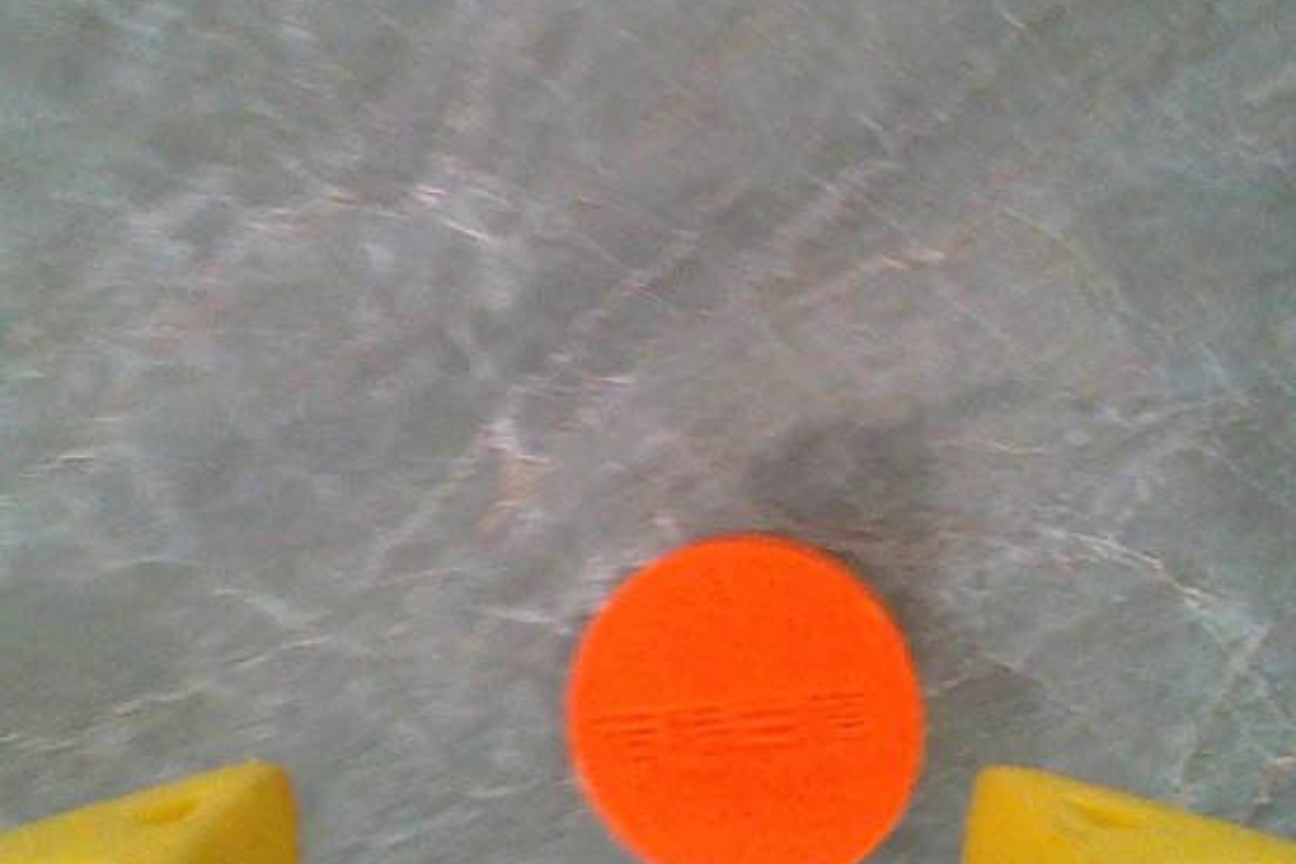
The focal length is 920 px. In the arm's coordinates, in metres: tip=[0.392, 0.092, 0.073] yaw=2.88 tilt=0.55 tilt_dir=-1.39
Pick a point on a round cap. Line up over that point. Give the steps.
Round cap: pixel (743, 696)
Going straight down, the gripper lands at: (700, 723)
Error right in the image ≈ 0.006 m
Error up in the image ≈ 0.004 m
Image right, in the arm's axes = (cos(yaw), sin(yaw)) = (cos(2.88), sin(2.88)) = (-0.966, 0.259)
Image up, in the arm's axes = (-sin(yaw), cos(yaw)) = (-0.259, -0.966)
Move = error right × image right + error up × image up = 0.006 × (-0.966, 0.259) + 0.004 × (-0.259, -0.966) = (-0.007, -0.002) m
Target = tip + move = (0.392, 0.092) + (-0.007, -0.002) = (0.385, 0.090) m
Length of the move = √((-0.007)² + (-0.002)²) = 0.007 m
Already lined up (within 0.02 m)? 0.007 < 0.02, so yes
